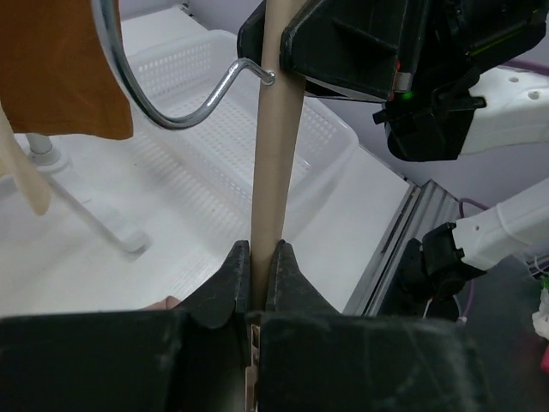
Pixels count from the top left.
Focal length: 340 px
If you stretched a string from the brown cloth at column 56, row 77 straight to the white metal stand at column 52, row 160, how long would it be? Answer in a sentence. Between the brown cloth at column 56, row 77 and the white metal stand at column 52, row 160, the distance is 0.196m.
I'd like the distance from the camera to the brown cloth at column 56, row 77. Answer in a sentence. The estimated depth of the brown cloth at column 56, row 77 from the camera is 0.293m.
